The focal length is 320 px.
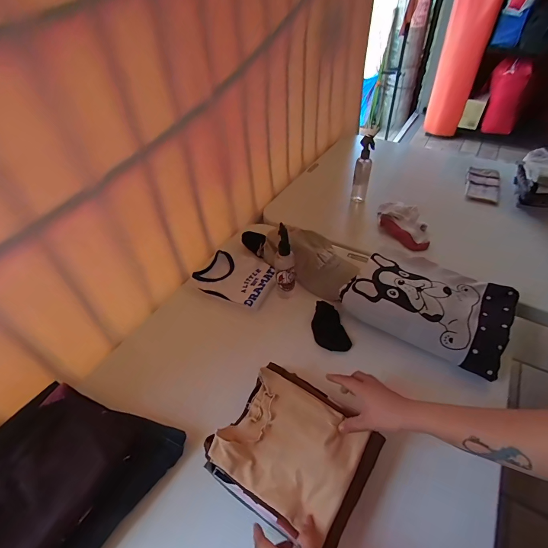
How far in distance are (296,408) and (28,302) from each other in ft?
1.551

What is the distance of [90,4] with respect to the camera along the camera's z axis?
475 mm

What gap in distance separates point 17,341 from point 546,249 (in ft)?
4.801

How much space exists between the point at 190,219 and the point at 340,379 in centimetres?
51.9

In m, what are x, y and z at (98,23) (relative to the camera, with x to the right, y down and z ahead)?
(-0.259, -0.368, 0.493)

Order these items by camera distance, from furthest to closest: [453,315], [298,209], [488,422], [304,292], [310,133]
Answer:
[310,133]
[298,209]
[304,292]
[453,315]
[488,422]

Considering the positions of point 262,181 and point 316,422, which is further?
point 262,181

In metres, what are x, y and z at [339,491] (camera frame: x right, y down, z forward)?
(0.092, 0.305, 0.434)

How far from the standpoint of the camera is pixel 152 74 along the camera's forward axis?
59.3cm

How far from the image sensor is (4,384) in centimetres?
52.7

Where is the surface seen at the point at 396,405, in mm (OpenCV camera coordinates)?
(178, 191, 456)

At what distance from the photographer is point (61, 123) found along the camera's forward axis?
0.479 meters

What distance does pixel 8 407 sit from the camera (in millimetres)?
547

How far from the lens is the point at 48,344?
573 mm

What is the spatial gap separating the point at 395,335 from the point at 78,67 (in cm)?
71.9

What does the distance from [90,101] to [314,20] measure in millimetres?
779

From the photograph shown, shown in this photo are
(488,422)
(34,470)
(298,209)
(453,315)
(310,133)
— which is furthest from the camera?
(310,133)

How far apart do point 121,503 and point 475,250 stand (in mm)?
1286

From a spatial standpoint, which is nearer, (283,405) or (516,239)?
(283,405)

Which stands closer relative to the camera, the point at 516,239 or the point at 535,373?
the point at 516,239

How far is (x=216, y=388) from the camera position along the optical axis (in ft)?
2.186

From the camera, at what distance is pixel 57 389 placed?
56.7 centimetres

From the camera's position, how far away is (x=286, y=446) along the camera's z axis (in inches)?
18.90
